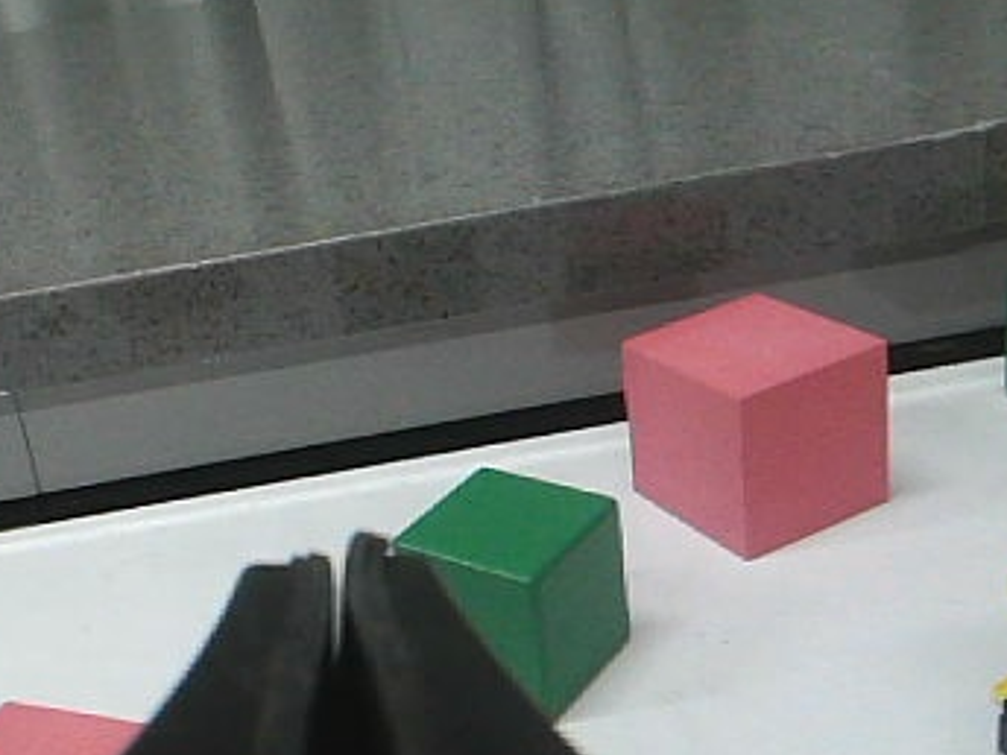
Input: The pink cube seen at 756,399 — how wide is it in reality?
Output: 81 millimeters
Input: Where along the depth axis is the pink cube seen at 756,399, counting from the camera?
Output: 445 millimeters
